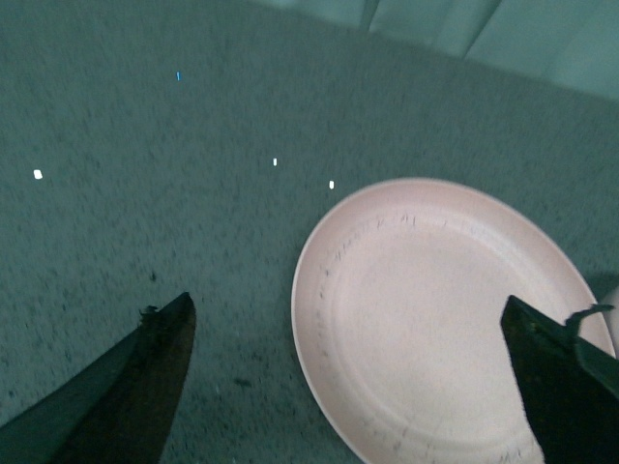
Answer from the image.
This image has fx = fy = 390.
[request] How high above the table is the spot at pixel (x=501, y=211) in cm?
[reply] It's 3.0cm up.
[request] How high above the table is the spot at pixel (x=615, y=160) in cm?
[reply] It's 0.0cm up.
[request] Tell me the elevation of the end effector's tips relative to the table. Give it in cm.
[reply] I'd estimate 15.9cm.
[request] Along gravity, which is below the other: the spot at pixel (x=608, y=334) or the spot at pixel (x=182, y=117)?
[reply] The spot at pixel (x=182, y=117) is lower.
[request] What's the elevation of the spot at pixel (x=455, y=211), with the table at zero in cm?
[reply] It's 1.8cm up.
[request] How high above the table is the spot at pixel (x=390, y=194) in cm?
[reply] It's 2.5cm up.
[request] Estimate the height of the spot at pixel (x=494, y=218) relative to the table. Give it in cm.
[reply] It's 2.4cm up.
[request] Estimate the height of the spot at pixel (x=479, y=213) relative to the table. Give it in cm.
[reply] Its height is 2.2cm.
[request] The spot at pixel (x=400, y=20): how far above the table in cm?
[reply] Its height is 2.3cm.
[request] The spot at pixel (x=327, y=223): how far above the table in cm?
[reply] It's 2.8cm up.
